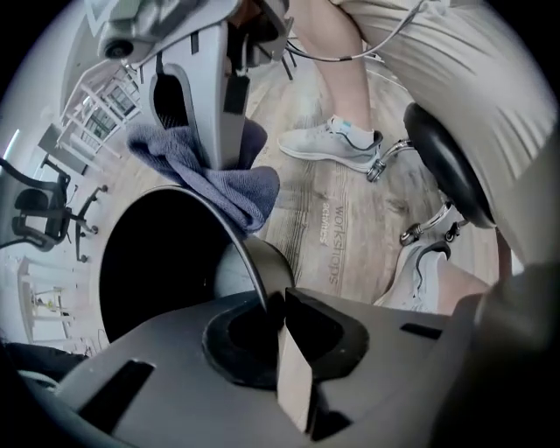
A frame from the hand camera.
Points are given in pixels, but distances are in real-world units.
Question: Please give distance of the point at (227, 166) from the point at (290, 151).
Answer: 355 mm

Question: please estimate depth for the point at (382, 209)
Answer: 314 mm

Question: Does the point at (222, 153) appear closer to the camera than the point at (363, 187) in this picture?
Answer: yep

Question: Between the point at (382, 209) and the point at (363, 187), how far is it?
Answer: 83 mm

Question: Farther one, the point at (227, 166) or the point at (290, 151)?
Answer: the point at (290, 151)

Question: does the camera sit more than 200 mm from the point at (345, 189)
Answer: yep

